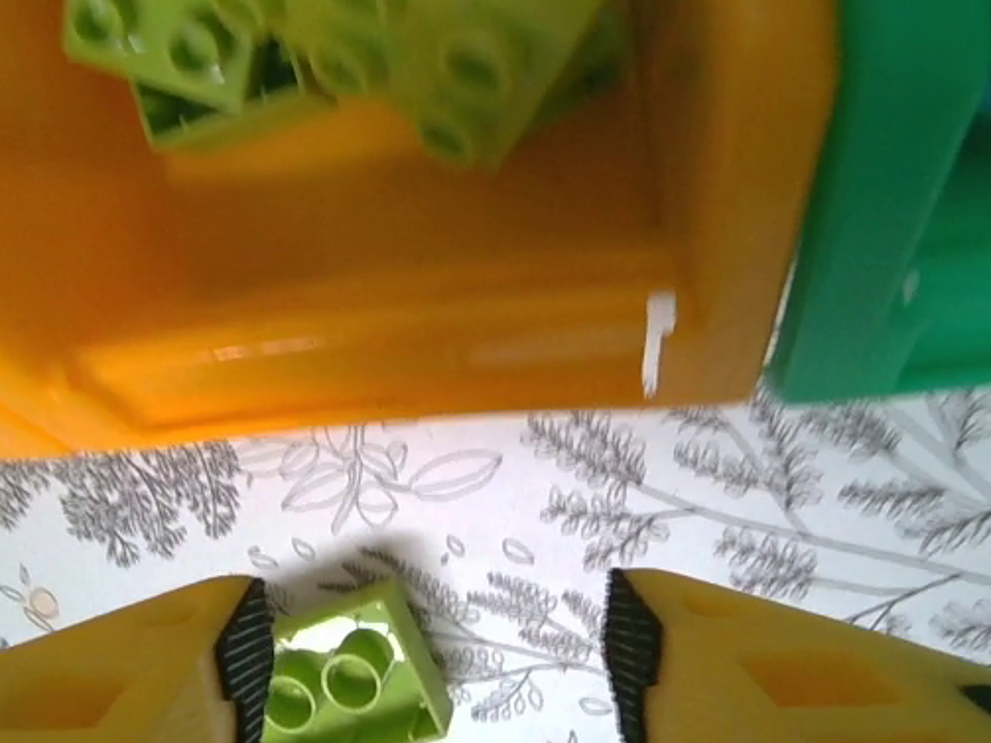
> If you cut the photo vertically between the lime green brick @ column 140, row 20 and the lime green lego @ column 359, row 694, would the lime green lego @ column 359, row 694 be on the right-hand piece?
yes
> With y measured upward from the image's bottom edge, is the y of the lime green brick @ column 140, row 20 less than the y of the lime green lego @ column 359, row 694?
no
> In this photo, which edge of the lime green lego @ column 359, row 694 faces toward the lime green brick @ column 140, row 20: left or right?
left
> Turn the image a quarter turn anticlockwise: which of the lime green lego @ column 359, row 694 or the lime green brick @ column 140, row 20 is then nearer the left-hand edge?
the lime green brick
